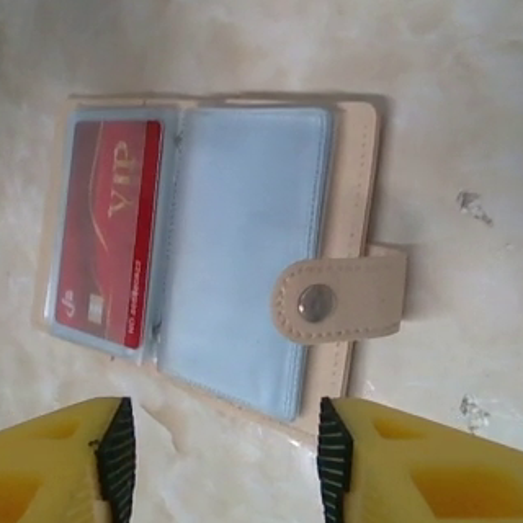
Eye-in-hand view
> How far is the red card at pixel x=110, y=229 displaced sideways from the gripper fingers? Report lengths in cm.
4.5 cm left
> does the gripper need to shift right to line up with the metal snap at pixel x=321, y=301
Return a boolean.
true
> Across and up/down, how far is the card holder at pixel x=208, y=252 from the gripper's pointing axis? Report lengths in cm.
0.6 cm left, 4.6 cm down
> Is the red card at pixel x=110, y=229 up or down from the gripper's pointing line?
down
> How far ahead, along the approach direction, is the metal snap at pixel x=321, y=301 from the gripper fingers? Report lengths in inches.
2.7 in
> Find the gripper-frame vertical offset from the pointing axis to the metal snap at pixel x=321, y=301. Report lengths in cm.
2.7 cm down
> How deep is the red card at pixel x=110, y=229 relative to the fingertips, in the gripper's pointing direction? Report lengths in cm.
15.3 cm
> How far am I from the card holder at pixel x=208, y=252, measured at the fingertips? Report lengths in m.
0.131 m
